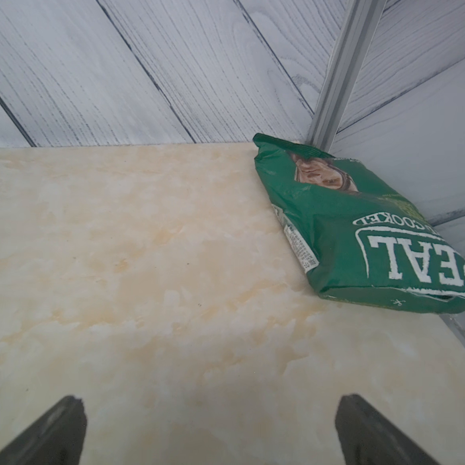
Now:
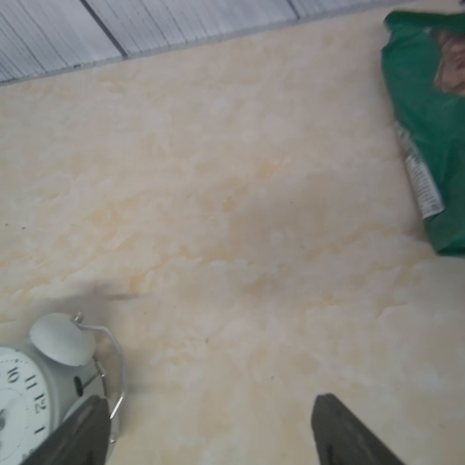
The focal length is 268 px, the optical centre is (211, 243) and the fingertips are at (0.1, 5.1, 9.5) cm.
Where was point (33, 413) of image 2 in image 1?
out of view
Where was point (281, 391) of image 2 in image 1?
out of view
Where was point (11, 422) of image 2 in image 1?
out of view
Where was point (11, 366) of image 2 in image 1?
out of view
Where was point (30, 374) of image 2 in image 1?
out of view
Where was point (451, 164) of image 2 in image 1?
[317, 230]
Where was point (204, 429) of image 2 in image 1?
out of view
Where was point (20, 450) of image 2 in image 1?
out of view
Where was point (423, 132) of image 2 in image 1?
[292, 209]
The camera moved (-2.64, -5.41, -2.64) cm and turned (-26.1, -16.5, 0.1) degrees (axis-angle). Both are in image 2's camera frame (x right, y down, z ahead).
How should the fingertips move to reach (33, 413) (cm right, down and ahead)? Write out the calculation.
Same point in image 1: out of view, so can't triangulate
Depth ≈ 17.4 cm
Right of the camera ≈ -11.6 cm
Down from the camera ≈ 10.3 cm
From the fingertips = (right, down, depth) − fingertips = (-11.6, 10.3, 17.4) − (0.1, 5.1, 9.5) = (-11.7, 5.2, 7.9) cm
Is that point where the fingertips would close? no
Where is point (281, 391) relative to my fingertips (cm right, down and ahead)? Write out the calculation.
Same point in image 1: out of view, so can't triangulate
Depth ≈ 19.8 cm
Right of the camera ≈ 5.2 cm
Down from the camera ≈ 10.2 cm
From the fingertips = (right, down, depth) − fingertips = (5.2, 10.2, 19.8) − (0.1, 5.1, 9.5) = (5.1, 5.1, 10.3) cm
Is that point where the fingertips would close? no
